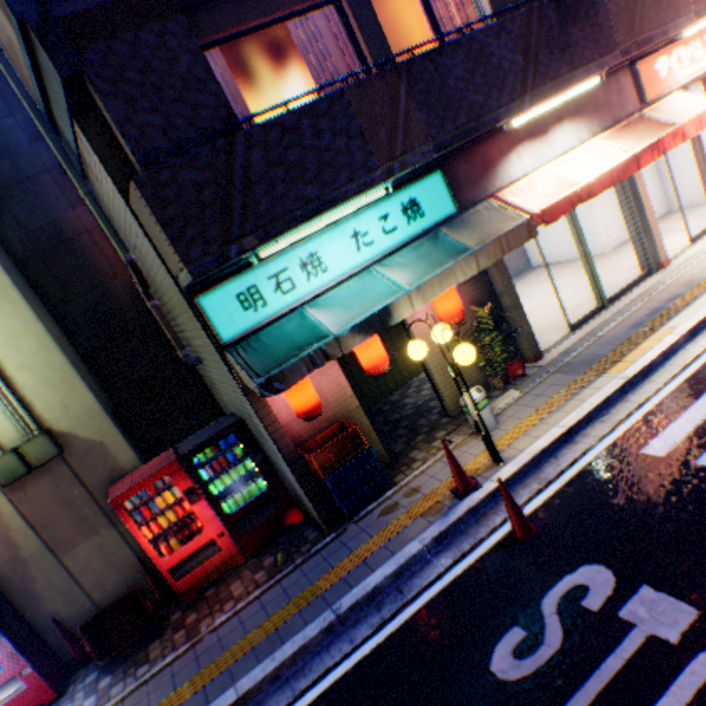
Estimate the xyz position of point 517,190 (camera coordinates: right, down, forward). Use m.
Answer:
(2.84, -2.75, 9.34)

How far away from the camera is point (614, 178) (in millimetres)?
9409

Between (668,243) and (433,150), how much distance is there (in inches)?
337

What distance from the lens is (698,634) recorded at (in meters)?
4.13

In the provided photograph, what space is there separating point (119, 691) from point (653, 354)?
9245mm

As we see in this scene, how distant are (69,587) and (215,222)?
635 centimetres

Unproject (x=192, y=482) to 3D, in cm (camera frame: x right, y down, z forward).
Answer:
(-248, 203, 831)

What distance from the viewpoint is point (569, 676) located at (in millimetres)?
4341

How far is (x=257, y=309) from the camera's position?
7.70m

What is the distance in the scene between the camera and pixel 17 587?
823 cm

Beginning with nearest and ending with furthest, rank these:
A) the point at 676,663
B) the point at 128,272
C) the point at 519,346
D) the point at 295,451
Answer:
the point at 676,663
the point at 295,451
the point at 519,346
the point at 128,272

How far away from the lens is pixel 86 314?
35.8 ft

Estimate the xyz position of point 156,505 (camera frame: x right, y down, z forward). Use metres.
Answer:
(-3.01, 2.38, 8.25)

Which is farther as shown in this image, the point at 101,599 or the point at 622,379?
the point at 101,599

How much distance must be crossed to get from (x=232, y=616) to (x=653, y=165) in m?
15.9

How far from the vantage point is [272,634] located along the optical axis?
654cm

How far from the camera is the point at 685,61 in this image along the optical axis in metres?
11.0

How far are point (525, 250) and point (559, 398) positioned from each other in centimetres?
996

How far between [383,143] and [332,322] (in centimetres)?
245

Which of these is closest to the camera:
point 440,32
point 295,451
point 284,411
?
point 295,451

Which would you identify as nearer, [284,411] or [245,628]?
[245,628]

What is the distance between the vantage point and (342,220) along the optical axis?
8.16 meters

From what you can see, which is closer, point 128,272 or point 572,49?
point 572,49
